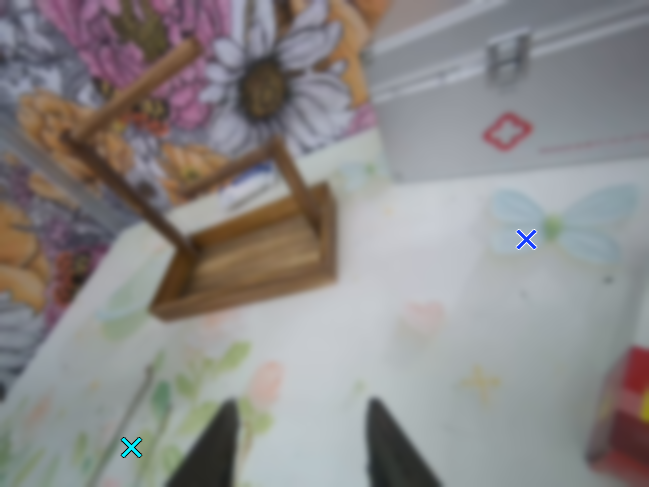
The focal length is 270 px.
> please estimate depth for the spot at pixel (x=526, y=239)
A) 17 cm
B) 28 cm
B
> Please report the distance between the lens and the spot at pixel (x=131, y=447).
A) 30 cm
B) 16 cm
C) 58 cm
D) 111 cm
A
